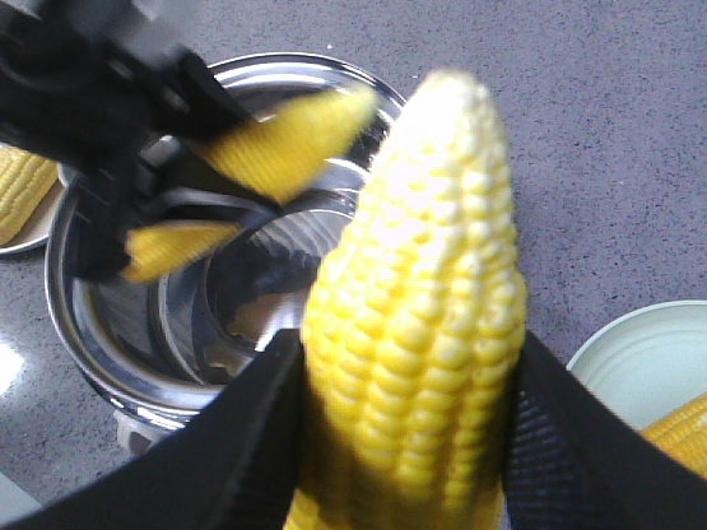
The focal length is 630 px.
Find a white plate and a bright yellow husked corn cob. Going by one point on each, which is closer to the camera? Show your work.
White plate: pixel (664, 353), depth ≈ 40.6 cm
Bright yellow husked corn cob: pixel (417, 302), depth ≈ 9.5 cm
Compare the depths: 9.5 < 40.6
Answer: bright yellow husked corn cob
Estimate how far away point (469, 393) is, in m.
0.099
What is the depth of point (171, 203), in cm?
30.8
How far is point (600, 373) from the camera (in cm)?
40.4
